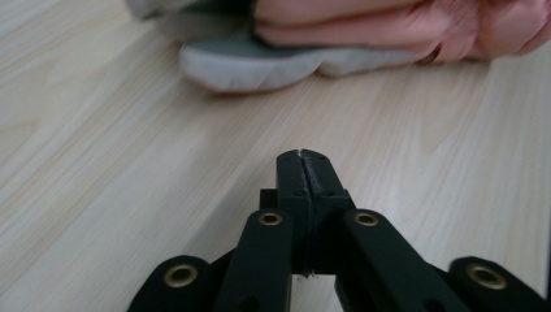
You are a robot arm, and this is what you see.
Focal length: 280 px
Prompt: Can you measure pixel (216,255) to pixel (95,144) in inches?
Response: 3.0

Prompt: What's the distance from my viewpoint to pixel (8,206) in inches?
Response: 4.5

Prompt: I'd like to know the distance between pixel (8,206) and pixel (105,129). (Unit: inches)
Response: 1.9

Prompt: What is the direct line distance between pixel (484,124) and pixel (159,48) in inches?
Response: 7.6

